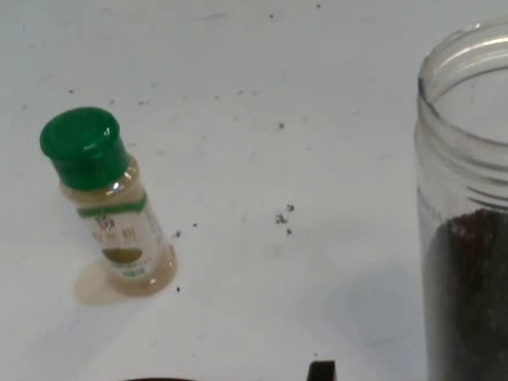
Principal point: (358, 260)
Can you work out the 3D position of the spice bottle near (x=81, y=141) relative to the camera? Please use x forward, y left, z up and give the numbers in inches. (12.5, 5.0, 2.2)
